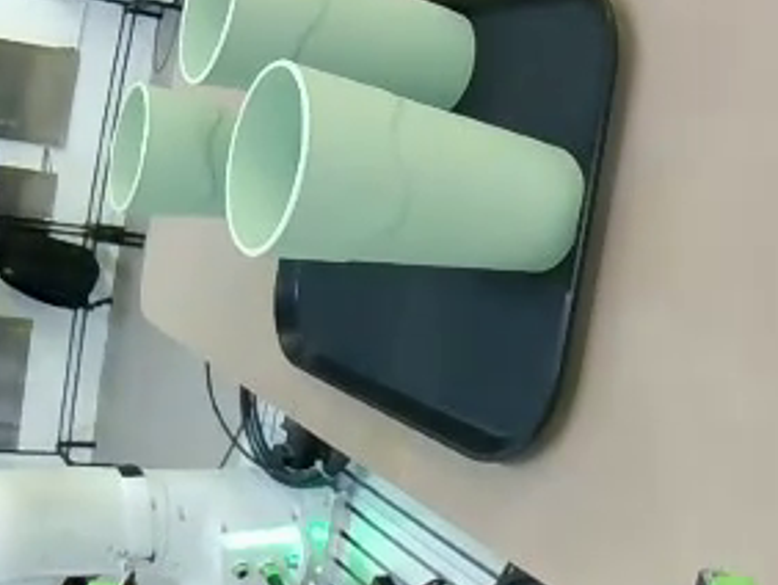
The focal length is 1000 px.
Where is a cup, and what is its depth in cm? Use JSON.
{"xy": [263, 1], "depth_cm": 49.8}
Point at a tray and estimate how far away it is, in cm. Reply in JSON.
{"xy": [459, 357], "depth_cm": 56.7}
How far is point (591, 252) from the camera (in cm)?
47.9
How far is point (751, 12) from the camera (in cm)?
40.0
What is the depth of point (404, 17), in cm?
55.6
